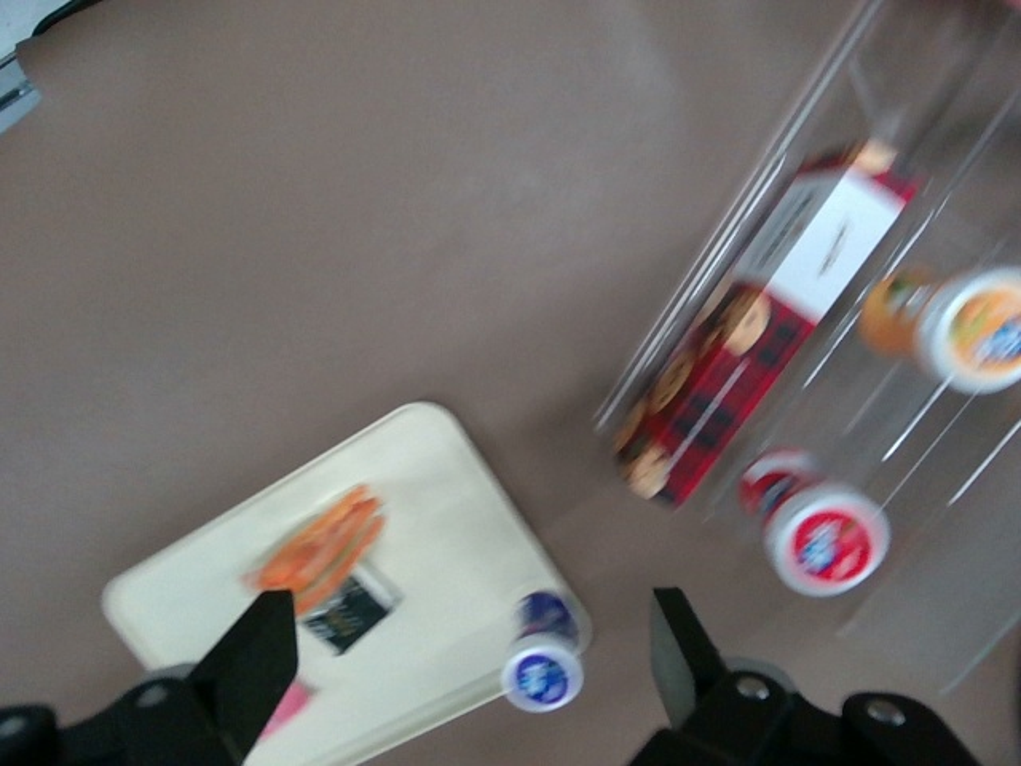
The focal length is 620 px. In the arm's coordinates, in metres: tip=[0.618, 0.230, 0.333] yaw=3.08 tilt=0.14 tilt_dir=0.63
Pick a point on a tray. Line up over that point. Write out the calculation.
Tray: at (463, 527)
Where the gripper would land: (552, 357)
Gap right in the image ~ -0.077 m
Gap up in the image ~ -0.145 m
Image right, in the arm's axes = (cos(yaw), sin(yaw)) = (cos(3.08), sin(3.08)) = (-0.998, 0.062)
Image up, in the arm's axes = (-sin(yaw), cos(yaw)) = (-0.062, -0.998)
Move = gap right * image right + gap up * image up = -0.077 * (-0.998, 0.062) + (-0.145) * (-0.062, -0.998) = (0.086, 0.140) m
Goal = tip + move = (0.618, 0.230) + (0.086, 0.140) = (0.704, 0.370) m
Distance to move = sqrt(0.086**2 + 0.140**2) = 0.164 m
Already lined up (within 0.02 m)? 0.164 >= 0.02, so no
